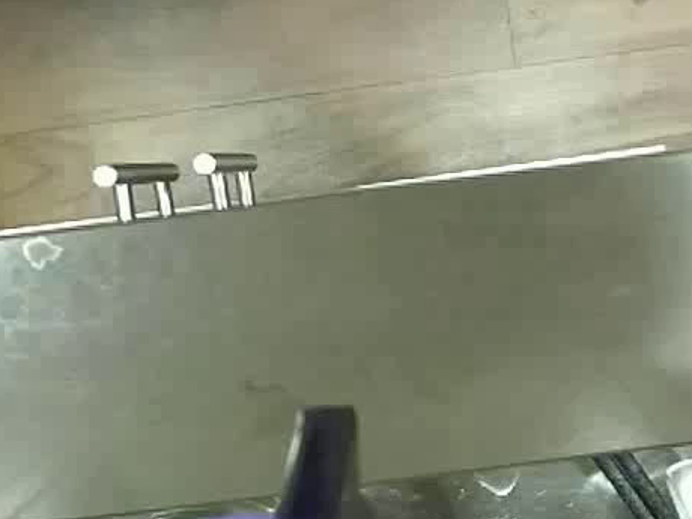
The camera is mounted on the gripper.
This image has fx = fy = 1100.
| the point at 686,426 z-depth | 13.6 in |
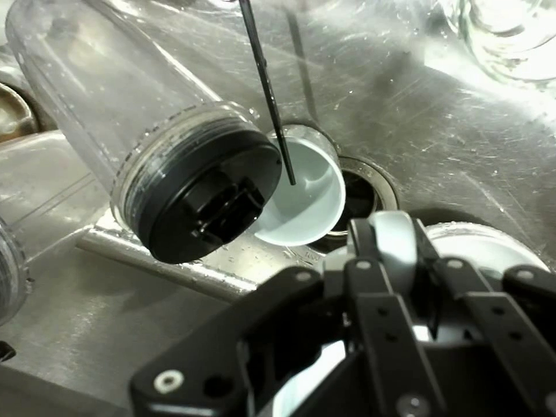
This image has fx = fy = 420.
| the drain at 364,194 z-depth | 15.1 in |
